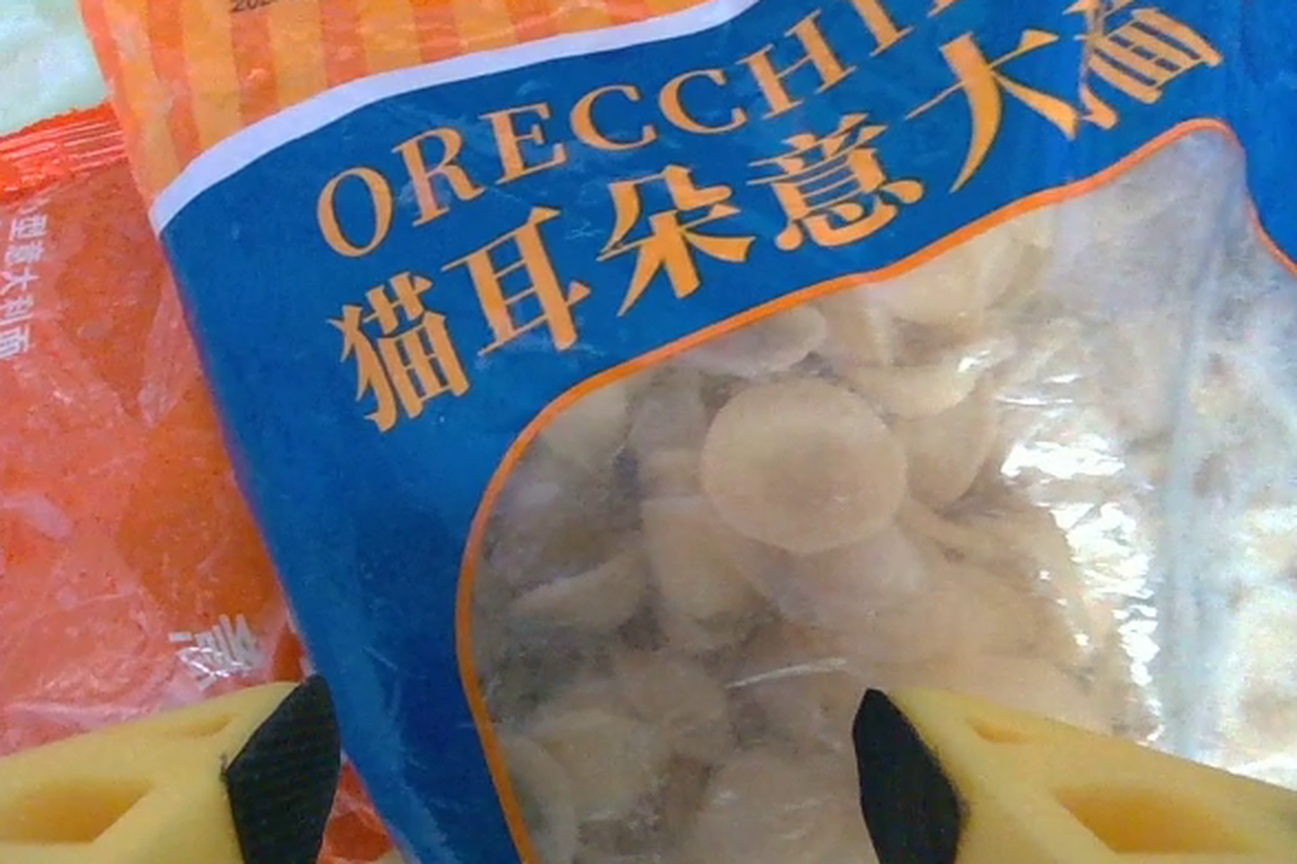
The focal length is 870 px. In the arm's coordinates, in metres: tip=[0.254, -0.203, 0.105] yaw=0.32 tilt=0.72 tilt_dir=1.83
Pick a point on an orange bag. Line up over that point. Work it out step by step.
Orange bag: pixel (76, 569)
Spot straight below the gripper: (596, 669)
Error right in the picture ≈ -0.076 m
Error up in the picture ≈ 0.012 m
Picture right, in the arm's axes = (cos(yaw), sin(yaw)) = (cos(0.32), sin(0.32)) = (0.949, 0.315)
Picture up, in the arm's axes = (-sin(yaw), cos(yaw)) = (-0.315, 0.949)
Move = error right × picture right + error up × picture up = -0.076 × (0.949, 0.315) + 0.012 × (-0.315, 0.949) = (-0.076, -0.013) m
Target = tip + move = (0.254, -0.203) + (-0.076, -0.013) = (0.178, -0.216) m
Distance to move = √((-0.076)² + (-0.013)²) = 0.077 m
Lined up to begin with (within 0.02 m)? 0.077 ≥ 0.02, so no
